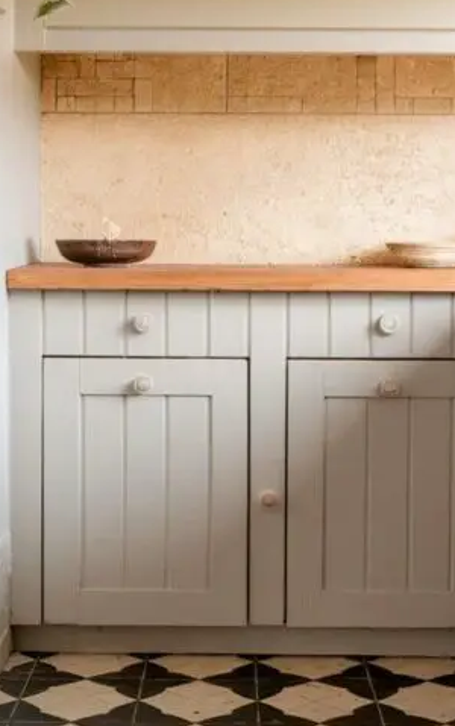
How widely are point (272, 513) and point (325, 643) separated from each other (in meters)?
0.34

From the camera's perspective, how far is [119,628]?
361cm

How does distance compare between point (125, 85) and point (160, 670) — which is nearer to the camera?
point (160, 670)

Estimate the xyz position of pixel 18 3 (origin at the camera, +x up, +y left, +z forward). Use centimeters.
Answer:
(86, 50, 377)

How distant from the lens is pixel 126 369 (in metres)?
3.56

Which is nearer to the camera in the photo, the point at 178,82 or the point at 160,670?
the point at 160,670

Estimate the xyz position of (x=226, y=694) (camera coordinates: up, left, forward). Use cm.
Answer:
(-71, 0, 329)

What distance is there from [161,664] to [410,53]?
157cm

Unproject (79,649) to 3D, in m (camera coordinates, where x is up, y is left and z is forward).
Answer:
(-0.68, 0.35, 3.62)

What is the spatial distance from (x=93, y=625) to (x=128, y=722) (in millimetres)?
538

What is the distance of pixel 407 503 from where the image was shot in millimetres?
3565

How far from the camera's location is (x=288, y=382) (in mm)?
3564

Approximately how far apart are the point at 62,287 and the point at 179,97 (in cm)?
84

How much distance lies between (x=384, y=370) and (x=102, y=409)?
656 millimetres

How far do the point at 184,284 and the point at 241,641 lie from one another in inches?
33.5

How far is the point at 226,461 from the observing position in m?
3.57

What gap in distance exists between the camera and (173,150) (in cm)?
414

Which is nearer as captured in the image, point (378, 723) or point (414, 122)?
point (378, 723)

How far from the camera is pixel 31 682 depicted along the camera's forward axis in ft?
11.0

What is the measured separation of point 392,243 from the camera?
3920mm

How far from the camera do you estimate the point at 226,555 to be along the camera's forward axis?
3.57m
